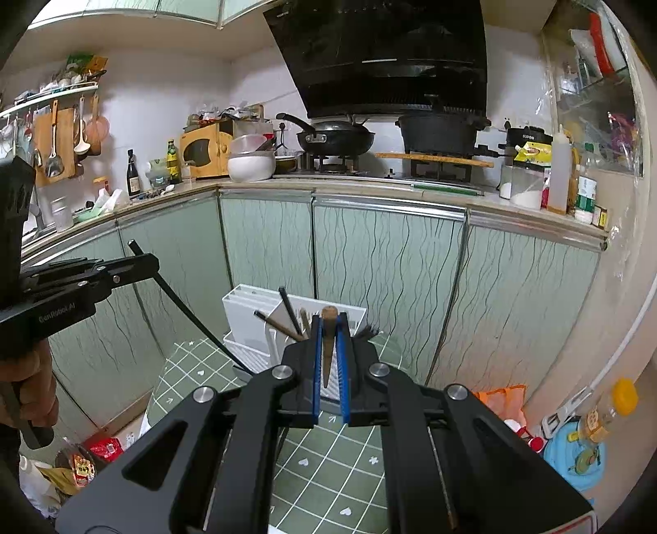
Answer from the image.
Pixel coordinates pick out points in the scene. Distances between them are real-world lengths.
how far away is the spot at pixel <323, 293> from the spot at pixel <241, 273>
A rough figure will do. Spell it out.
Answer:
four hundred six millimetres
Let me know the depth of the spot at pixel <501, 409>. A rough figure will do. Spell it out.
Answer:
five hundred twenty-six millimetres
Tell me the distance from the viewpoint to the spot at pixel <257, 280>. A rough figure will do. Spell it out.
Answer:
one thousand eighteen millimetres
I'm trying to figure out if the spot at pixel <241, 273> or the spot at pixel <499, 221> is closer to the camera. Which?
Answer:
the spot at pixel <499, 221>
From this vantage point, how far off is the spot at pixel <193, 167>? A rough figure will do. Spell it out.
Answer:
one thousand one hundred fifty-seven millimetres
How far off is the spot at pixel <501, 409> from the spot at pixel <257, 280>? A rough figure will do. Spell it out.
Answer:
one thousand eighteen millimetres
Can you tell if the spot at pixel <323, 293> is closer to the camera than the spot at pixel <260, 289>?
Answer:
no
